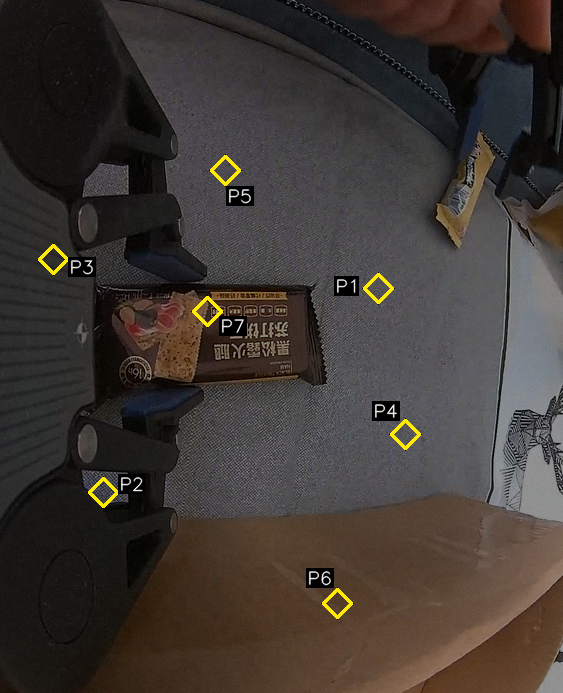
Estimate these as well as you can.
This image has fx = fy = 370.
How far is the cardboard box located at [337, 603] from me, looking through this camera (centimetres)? 9.8 cm
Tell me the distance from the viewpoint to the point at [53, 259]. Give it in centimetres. 4.9 cm
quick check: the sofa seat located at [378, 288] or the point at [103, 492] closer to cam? the point at [103, 492]
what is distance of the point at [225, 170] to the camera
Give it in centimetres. 18.0 cm
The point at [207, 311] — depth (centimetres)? 13.7 cm
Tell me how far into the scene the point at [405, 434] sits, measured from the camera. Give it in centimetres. 23.2 cm
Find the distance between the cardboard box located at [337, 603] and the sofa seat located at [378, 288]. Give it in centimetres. 17.9 cm
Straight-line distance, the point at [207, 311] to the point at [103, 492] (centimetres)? 8.8 cm
